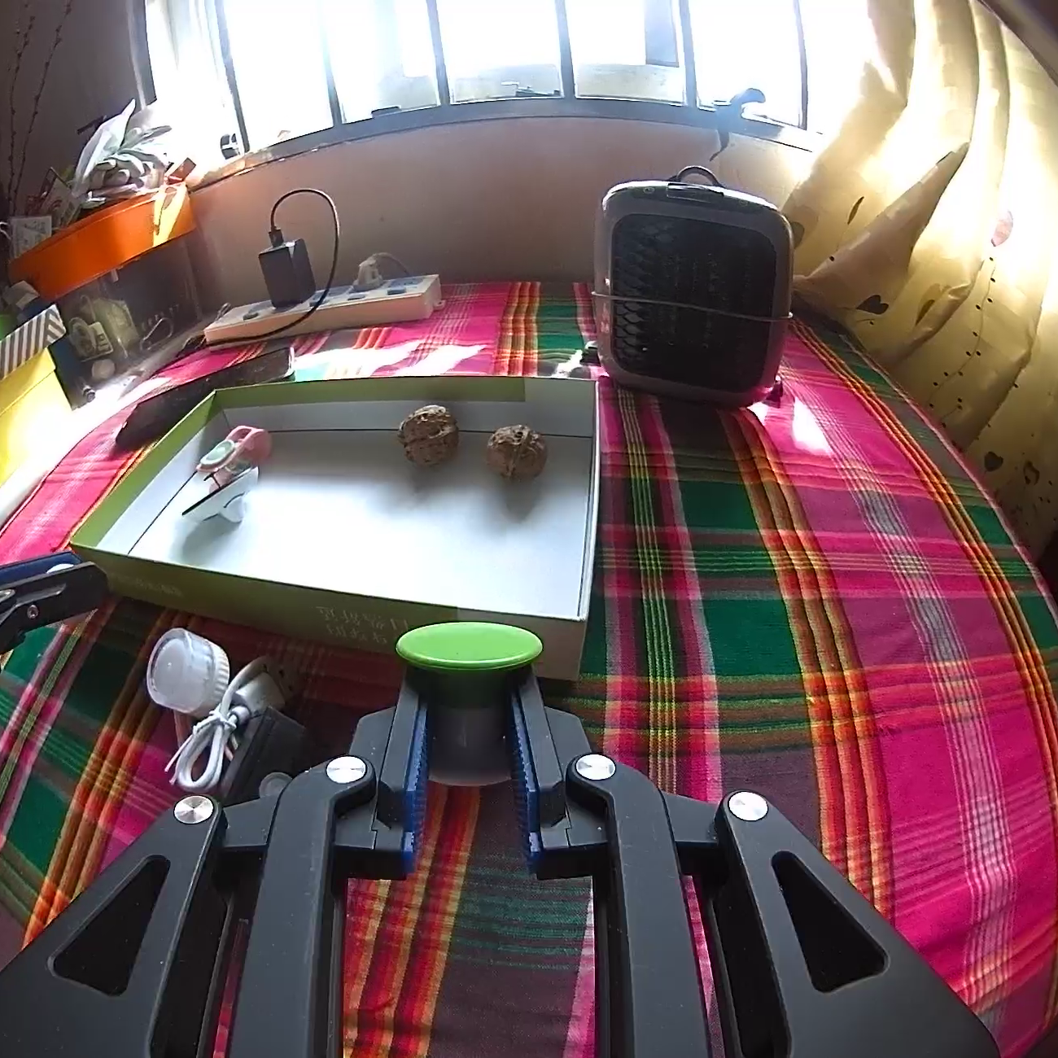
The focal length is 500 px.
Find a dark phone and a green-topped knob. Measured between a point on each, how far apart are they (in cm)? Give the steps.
Dark phone: pixel (165, 409), depth ~ 34.8 cm
Green-topped knob: pixel (464, 644), depth ~ 11.0 cm
Offset across the image ~ 27.7 cm
Depth offset = 34.8 - 11.0 = 23.8 cm
Straight-line distance = sqrt(offset across the image**2 + depth offset**2) = sqrt(27.7**2 + 23.8**2) = 36.5 cm
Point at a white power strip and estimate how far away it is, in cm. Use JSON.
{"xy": [400, 299], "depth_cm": 41.6}
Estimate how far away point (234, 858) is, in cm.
6.3
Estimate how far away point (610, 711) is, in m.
0.153
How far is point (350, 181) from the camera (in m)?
0.480
